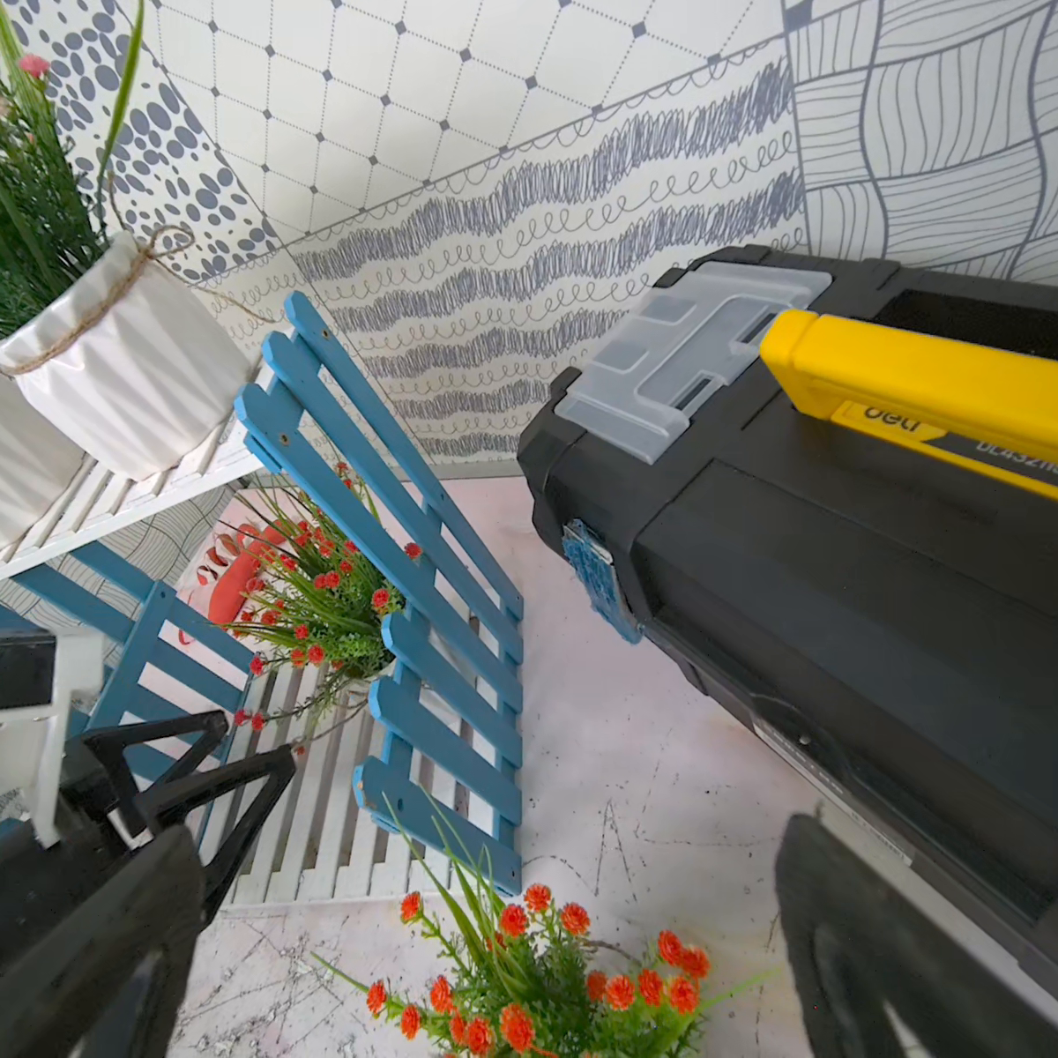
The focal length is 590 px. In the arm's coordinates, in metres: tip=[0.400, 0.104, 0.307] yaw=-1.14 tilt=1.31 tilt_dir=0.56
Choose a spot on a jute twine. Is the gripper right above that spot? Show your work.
Jute twine: pixel (145, 248)
Where the gripper would land: (681, 1019)
Gap right in the picture ≈ -0.148 m
Gap up in the picture ≈ 0.252 m
Picture right, in the arm's axes = (cos(yaw), sin(yaw)) = (cos(-1.14), sin(-1.14)) = (0.418, -0.909)
Picture up, in the arm's axes = (-sin(yaw), cos(yaw)) = (0.909, 0.418)
Move = gap right × picture right + gap up × picture up = -0.148 × (0.418, -0.909) + 0.252 × (0.909, 0.418) = (0.167, 0.240) m
New position = tip + move = (0.400, 0.104) + (0.167, 0.240) = (0.567, 0.344) m
Length of the move = √(0.167² + 0.240²) = 0.292 m
Lined up (within 0.02 m)? 0.292 ≥ 0.02, so no
